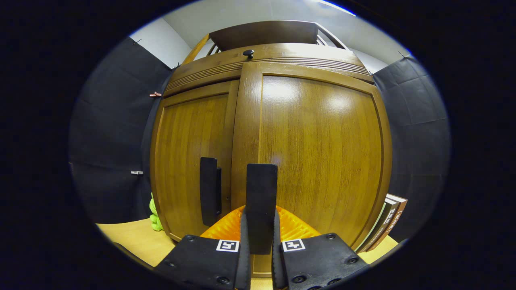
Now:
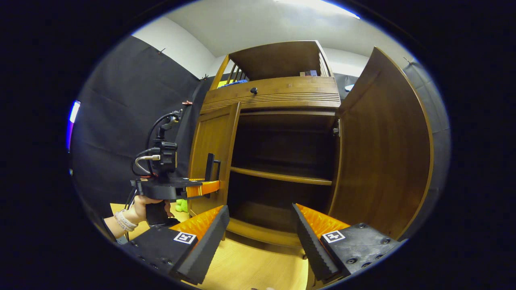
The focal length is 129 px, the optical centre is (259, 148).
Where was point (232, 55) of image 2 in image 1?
[213, 34]
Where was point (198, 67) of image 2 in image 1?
[170, 56]
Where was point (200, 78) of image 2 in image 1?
[172, 67]
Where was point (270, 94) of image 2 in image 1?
[272, 57]
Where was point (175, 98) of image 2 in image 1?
[143, 90]
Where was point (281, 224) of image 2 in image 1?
hidden
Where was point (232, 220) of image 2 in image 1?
hidden
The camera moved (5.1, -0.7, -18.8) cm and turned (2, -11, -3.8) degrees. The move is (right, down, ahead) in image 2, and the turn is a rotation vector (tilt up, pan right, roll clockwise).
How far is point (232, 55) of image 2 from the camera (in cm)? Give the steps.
In image 1: (213, 34)
Lens distortion: too large to triangulate
Depth by eye ≈ 65.2 cm
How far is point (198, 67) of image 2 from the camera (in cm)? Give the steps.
In image 1: (170, 56)
Lens distortion: too large to triangulate
Depth by eye ≈ 146.3 cm
